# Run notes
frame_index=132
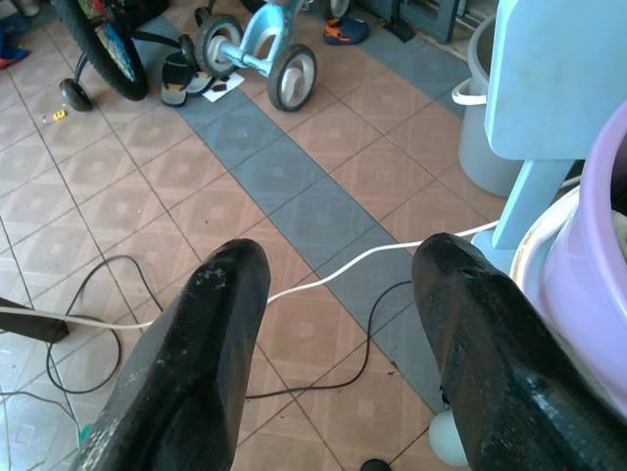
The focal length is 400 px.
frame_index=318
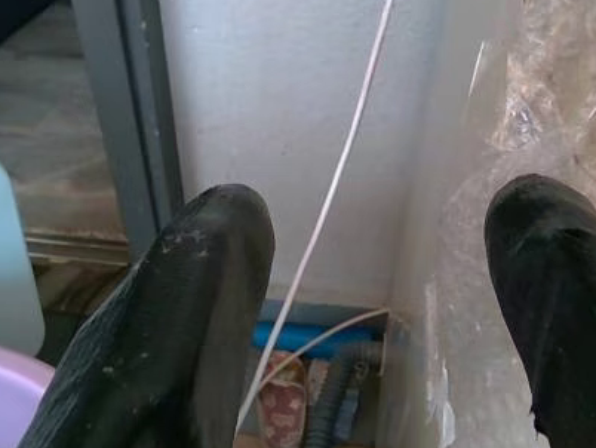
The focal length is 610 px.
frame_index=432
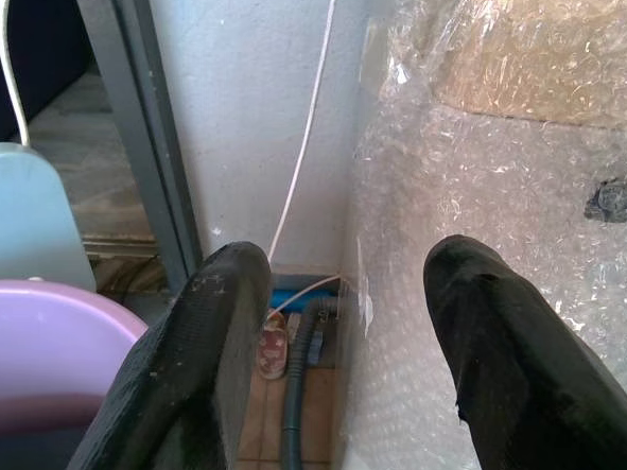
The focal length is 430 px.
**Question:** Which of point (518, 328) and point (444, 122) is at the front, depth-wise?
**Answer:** point (518, 328)

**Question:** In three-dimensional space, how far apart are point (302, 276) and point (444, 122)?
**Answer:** 0.837 m

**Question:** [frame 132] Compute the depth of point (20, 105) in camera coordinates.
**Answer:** 1.323 m

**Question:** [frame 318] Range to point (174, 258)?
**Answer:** 0.075 m

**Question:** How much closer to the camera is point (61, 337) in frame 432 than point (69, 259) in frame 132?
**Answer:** 0.696 m

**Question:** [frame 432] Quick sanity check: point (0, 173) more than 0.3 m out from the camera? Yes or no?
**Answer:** yes

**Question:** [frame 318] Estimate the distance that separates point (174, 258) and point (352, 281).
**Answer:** 0.887 m

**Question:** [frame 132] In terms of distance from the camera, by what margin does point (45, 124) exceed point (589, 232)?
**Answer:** 1.026 m

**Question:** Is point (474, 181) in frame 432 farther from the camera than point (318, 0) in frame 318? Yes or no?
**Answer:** no

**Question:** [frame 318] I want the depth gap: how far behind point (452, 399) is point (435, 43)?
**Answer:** 0.445 m

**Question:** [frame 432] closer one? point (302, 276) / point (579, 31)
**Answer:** point (579, 31)

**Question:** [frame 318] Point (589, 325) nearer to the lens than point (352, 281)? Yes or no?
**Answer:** yes

